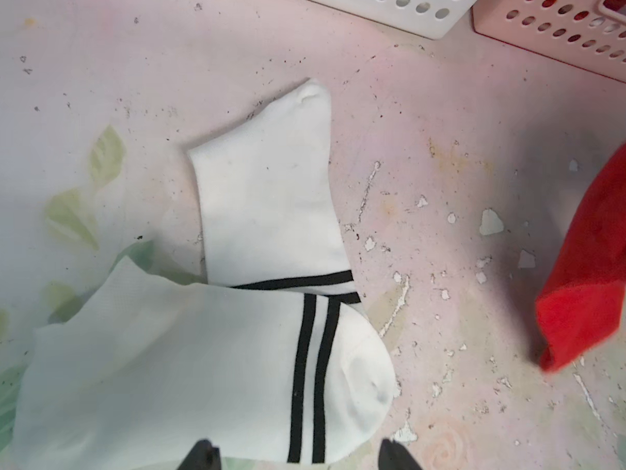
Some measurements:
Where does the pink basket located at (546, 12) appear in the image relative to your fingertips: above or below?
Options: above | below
above
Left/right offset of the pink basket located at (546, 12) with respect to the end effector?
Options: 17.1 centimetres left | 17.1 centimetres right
17.1 centimetres right
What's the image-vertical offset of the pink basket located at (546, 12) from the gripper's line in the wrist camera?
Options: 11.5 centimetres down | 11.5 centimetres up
11.5 centimetres up
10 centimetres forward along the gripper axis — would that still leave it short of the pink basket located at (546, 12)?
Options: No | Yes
Yes
